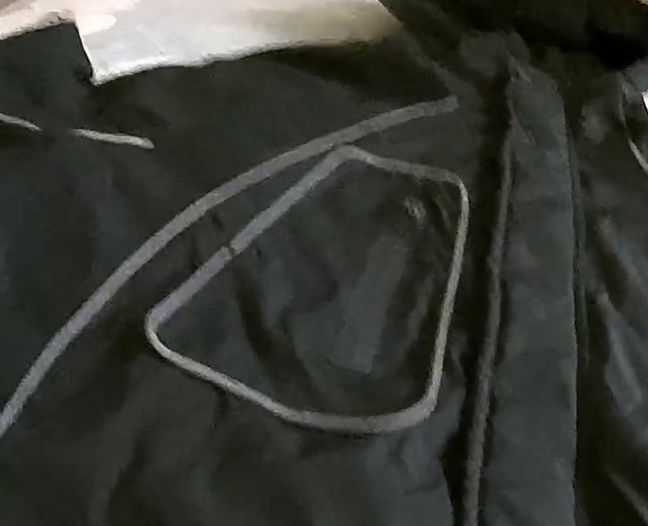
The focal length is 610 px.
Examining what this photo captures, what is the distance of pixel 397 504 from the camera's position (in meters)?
0.18

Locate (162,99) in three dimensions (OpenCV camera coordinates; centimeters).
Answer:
(-9.6, -10.1, 34.7)

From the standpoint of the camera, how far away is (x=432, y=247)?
0.900 feet

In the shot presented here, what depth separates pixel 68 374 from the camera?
8.05 inches

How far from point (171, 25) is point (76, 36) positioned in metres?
0.18

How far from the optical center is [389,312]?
0.24 metres

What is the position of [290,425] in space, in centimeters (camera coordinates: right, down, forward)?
(-1.1, 5.3, 19.7)

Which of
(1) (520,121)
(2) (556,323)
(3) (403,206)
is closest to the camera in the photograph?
(2) (556,323)

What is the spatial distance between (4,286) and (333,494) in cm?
15.9

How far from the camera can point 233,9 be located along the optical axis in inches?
22.67

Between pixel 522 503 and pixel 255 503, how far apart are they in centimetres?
8.9

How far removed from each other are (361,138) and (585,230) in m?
0.13

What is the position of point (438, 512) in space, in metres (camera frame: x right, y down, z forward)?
(0.036, 0.078, 0.177)

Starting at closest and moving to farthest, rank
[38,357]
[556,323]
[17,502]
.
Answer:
[17,502] < [38,357] < [556,323]

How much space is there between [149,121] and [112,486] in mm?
215

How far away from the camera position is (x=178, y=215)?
0.891 feet

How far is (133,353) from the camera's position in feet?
0.70

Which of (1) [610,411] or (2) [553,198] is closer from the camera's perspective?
(1) [610,411]

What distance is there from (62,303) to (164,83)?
0.610ft

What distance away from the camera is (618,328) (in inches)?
9.91

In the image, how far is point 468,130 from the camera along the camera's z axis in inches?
13.86

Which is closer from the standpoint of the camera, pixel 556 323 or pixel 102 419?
pixel 102 419

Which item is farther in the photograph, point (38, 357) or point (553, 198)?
point (553, 198)
